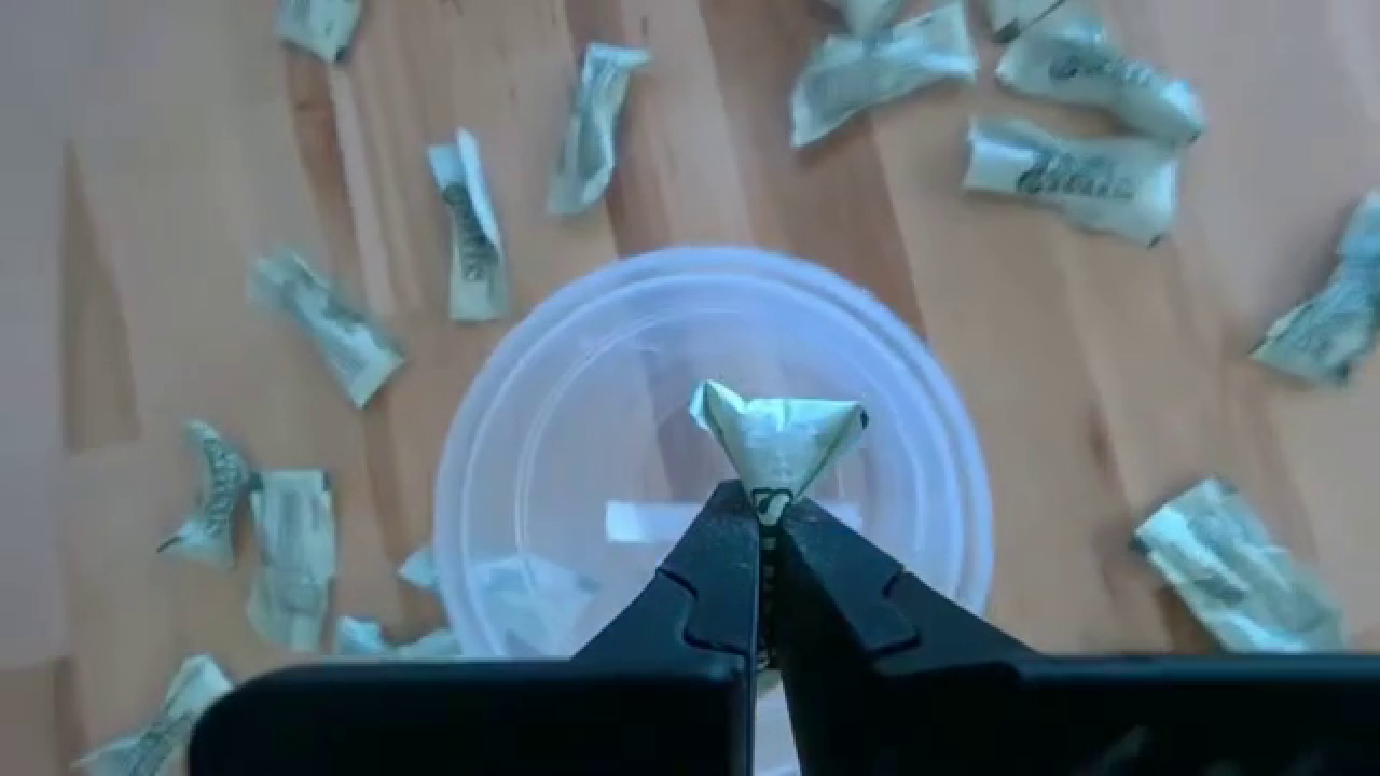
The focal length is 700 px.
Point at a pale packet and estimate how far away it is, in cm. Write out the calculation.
Pixel: (1105, 179)
Endpoints: (971, 149), (1176, 200)
Apparent size = √((1176 − 971)² + (200 − 149)²) = 211 px
Real size ≈ 6.1 cm
Depth = focal length × real size / apparent size = 700 × 6.1 / 211 = 20.2 cm
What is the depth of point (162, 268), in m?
0.249
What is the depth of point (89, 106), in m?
0.258
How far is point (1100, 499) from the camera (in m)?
0.203
